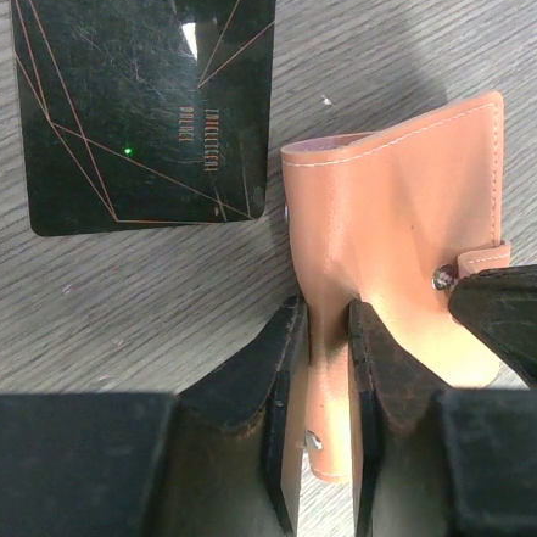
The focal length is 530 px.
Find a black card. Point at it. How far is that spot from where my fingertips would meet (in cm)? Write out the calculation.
Where the fingertips would meet: at (322, 310), depth ≈ 14.9 cm
Black card: at (141, 26), depth ≈ 10.8 cm
Forward = object depth - fingertip depth = 10.8 - 14.9 = -4.1 cm
Right of the fingertips ≈ -3.6 cm
Down from the fingertips ≈ -6.4 cm
Distance = √(forward² + right² + down²) = √((-4.1)² + (-3.6)² + (-6.4)²) = 8.4 cm
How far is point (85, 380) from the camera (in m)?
0.124
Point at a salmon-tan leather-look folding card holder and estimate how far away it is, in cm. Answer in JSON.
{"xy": [396, 189], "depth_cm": 13.7}
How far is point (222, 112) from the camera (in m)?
0.123
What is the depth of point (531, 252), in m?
0.214
